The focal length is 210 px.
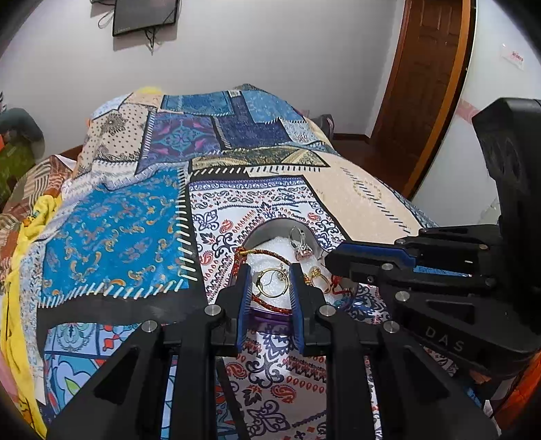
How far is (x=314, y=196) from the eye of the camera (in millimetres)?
288

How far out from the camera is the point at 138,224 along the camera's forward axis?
0.216m

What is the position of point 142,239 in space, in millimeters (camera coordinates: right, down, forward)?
(-140, 22, 200)

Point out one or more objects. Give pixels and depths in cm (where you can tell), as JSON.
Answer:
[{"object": "large gold ring", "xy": [272, 283]}, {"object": "red braided cord", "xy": [271, 254]}, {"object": "pink stone", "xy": [300, 248], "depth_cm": 17.9}, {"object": "heart-shaped tray", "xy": [271, 232], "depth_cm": 19.0}, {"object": "bed", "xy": [110, 215], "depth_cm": 20.5}]

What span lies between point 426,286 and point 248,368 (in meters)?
0.128

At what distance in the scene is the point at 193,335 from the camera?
0.064 m

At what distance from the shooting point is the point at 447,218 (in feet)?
2.793

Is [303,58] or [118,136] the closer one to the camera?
[118,136]

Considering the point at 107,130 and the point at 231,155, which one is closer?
the point at 231,155

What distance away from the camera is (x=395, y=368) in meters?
0.044

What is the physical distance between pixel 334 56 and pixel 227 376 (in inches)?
75.63

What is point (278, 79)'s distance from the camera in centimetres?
131.1

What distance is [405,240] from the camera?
0.124 metres

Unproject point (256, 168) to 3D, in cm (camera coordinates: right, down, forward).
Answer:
(-2.0, -7.8, 31.1)

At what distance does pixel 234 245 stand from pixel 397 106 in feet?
6.897

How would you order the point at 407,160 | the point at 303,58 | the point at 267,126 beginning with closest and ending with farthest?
the point at 267,126 → the point at 303,58 → the point at 407,160

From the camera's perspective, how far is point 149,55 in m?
0.831

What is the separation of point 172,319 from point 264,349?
3.00 inches
